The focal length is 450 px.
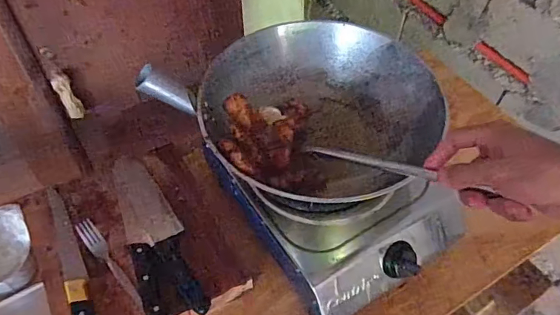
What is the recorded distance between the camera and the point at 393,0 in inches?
59.78

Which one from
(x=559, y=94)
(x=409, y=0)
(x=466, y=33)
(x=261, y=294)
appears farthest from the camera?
(x=409, y=0)

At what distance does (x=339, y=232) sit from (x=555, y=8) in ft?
2.657

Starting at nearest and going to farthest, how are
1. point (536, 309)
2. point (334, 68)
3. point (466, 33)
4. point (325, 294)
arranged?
point (325, 294)
point (334, 68)
point (466, 33)
point (536, 309)

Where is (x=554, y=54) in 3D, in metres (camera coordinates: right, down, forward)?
(0.678, -0.256, 1.115)

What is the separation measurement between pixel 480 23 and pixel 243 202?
0.943 metres

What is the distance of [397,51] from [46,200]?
0.603m

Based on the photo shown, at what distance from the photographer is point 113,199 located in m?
0.725

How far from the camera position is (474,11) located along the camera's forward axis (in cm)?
127.1

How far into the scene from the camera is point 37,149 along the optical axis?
3.220 ft

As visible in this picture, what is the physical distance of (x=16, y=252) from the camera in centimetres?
71.3

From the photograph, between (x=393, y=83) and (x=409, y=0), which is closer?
(x=393, y=83)

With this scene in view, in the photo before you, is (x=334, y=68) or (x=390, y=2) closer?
(x=334, y=68)

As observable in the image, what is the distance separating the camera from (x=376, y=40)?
732mm

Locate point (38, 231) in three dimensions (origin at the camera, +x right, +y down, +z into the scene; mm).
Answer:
(-370, 113, 693)

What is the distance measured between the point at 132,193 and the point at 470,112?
67.3 centimetres

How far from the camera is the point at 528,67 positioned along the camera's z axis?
1.190 m

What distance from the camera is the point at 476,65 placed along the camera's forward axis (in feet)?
4.377

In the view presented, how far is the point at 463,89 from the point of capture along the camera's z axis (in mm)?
927

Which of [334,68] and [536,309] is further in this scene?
[536,309]

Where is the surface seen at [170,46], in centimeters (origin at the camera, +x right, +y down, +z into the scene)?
(-22.6, -23.0, 93.1)

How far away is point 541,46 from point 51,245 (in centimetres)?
117.5

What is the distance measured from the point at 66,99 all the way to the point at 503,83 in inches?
44.22
